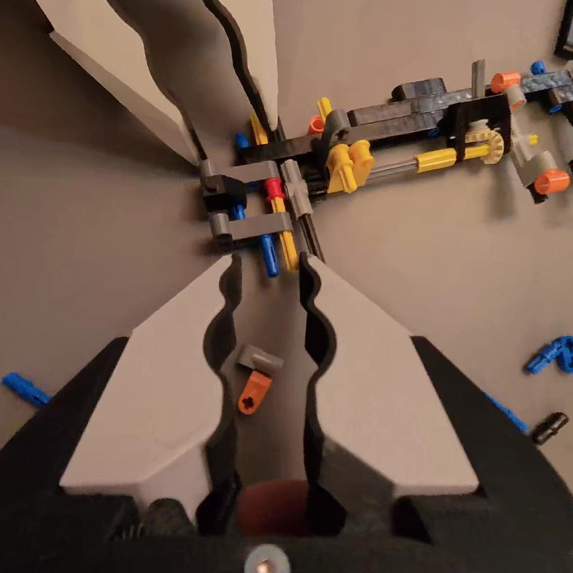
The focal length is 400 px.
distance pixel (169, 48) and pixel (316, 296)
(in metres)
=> 0.139
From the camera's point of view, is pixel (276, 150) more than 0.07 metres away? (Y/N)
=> Y
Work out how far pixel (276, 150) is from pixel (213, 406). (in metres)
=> 0.116
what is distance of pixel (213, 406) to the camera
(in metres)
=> 0.075
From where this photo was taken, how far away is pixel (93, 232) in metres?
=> 0.157
